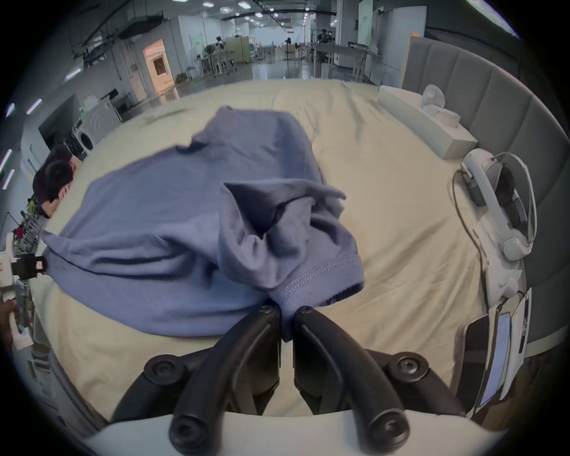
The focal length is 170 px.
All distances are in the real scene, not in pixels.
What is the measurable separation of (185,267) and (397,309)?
0.720 feet

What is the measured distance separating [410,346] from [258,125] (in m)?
0.396

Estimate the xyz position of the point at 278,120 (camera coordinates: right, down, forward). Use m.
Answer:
(-0.011, -0.205, 0.281)

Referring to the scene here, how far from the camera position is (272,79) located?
22.74 inches

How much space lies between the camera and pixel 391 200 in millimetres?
196

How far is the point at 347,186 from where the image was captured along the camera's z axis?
0.685ft

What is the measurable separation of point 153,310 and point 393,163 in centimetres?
39.3

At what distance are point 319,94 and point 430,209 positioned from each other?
0.451 metres

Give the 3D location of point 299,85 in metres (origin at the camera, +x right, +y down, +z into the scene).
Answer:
(0.056, -0.535, 0.484)

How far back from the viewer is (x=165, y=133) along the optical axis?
341mm

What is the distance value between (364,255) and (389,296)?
0.165 feet

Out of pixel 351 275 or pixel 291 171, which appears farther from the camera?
pixel 291 171

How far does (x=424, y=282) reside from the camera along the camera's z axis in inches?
5.55

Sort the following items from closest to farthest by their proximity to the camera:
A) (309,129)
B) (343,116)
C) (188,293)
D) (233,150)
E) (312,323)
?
(312,323)
(188,293)
(233,150)
(309,129)
(343,116)

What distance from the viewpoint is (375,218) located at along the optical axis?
0.183 meters

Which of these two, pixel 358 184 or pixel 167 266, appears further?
pixel 358 184

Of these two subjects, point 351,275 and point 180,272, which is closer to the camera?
point 351,275

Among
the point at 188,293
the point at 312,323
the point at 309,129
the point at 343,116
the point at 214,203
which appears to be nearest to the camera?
the point at 312,323

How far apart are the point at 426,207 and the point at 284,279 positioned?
232mm

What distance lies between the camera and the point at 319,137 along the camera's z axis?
267 millimetres

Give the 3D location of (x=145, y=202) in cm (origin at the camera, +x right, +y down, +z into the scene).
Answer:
(-22.7, -4.3, 21.3)

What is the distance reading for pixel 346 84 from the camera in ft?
1.736

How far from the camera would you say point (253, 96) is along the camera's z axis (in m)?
0.415
